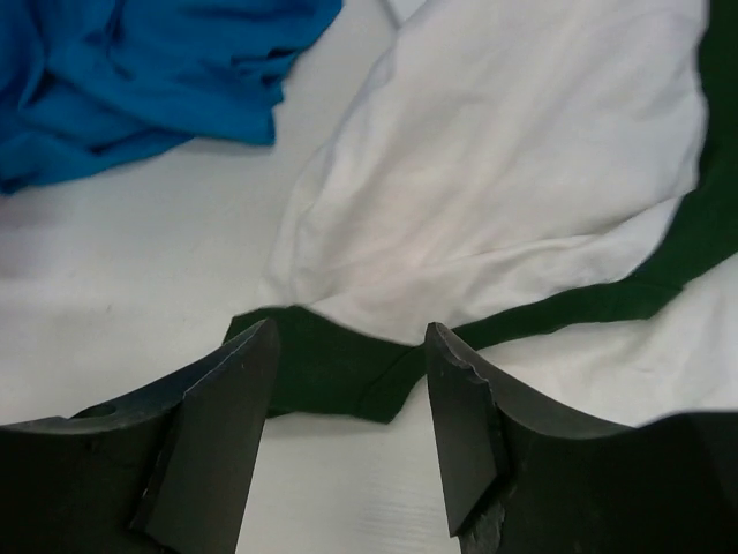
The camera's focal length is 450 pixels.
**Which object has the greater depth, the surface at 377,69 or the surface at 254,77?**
surface at 254,77

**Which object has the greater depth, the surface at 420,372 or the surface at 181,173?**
surface at 181,173

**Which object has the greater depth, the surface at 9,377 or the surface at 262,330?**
surface at 9,377

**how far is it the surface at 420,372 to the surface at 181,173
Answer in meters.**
0.251

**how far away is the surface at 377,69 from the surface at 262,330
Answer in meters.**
0.188

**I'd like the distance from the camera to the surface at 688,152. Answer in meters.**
0.257

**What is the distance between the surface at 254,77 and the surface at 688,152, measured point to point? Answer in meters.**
0.296

